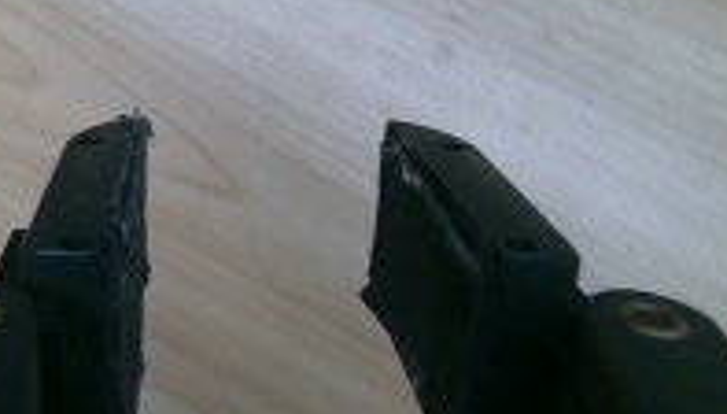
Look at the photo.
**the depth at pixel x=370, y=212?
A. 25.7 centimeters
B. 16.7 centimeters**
B

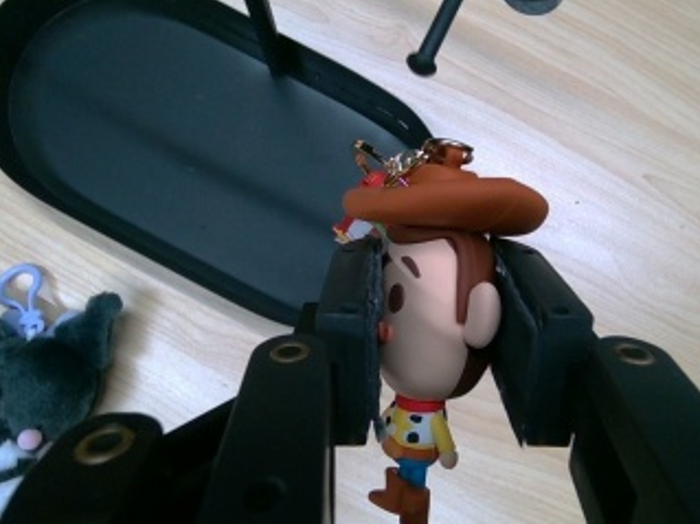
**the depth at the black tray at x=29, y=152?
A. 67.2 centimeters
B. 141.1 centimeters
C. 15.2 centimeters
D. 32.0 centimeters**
D

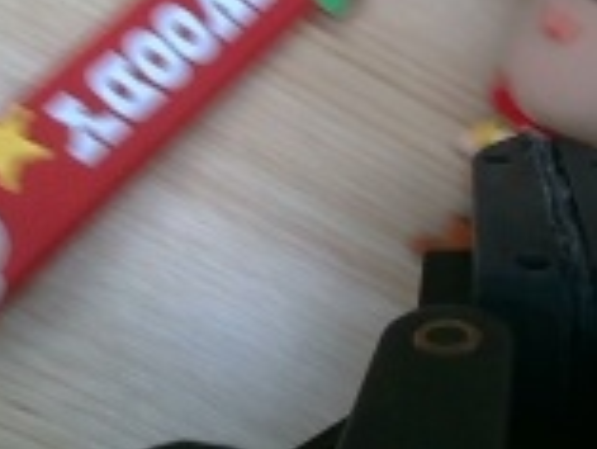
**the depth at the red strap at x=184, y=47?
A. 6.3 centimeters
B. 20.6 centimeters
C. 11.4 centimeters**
C

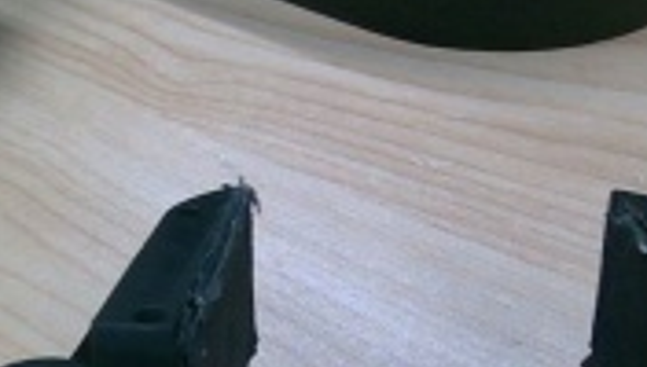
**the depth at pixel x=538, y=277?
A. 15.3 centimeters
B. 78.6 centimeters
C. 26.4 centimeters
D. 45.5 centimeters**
A

